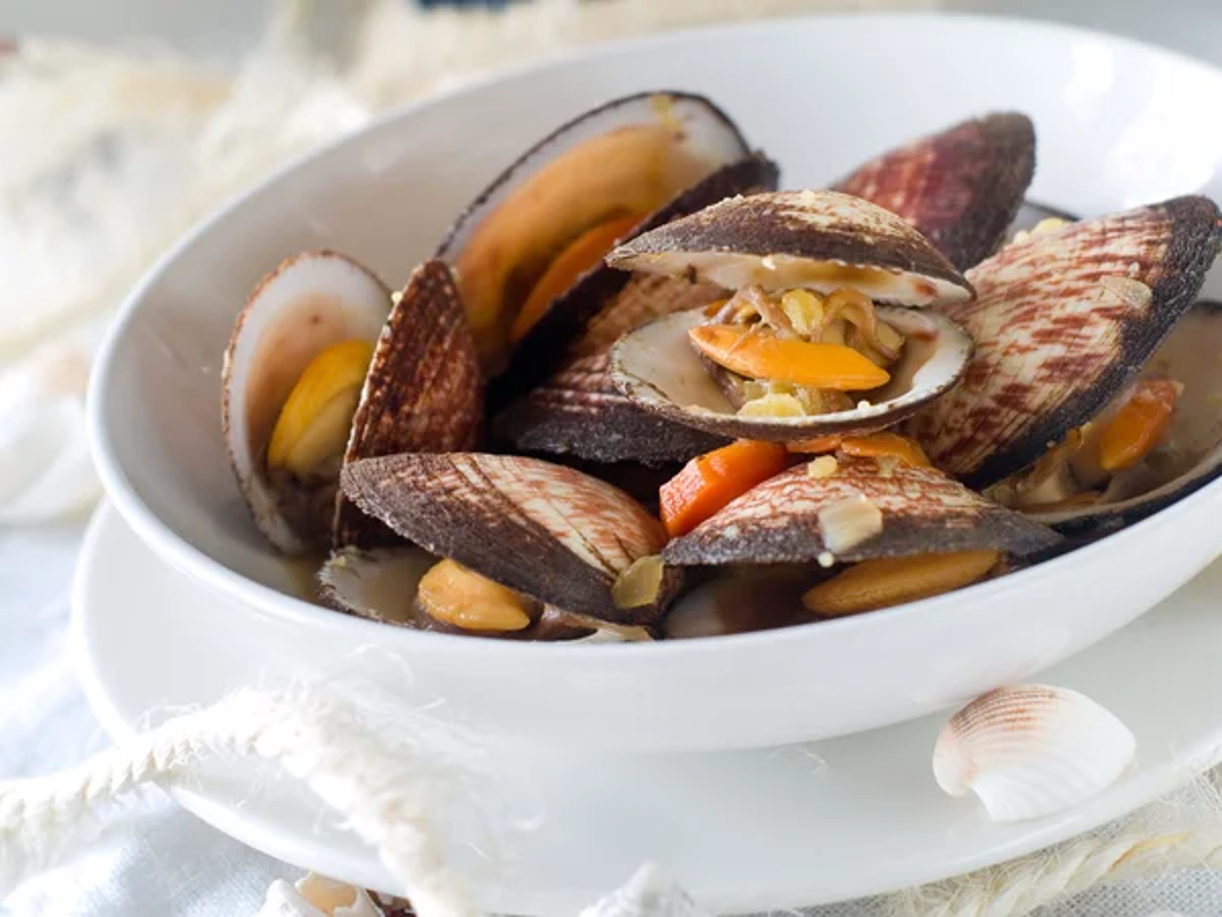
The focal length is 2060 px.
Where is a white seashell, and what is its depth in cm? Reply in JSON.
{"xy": [1031, 750], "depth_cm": 28.9}
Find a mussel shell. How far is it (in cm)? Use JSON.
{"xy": [882, 486], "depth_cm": 30.3}
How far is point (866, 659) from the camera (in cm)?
28.0
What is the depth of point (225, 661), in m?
0.341
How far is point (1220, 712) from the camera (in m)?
0.303
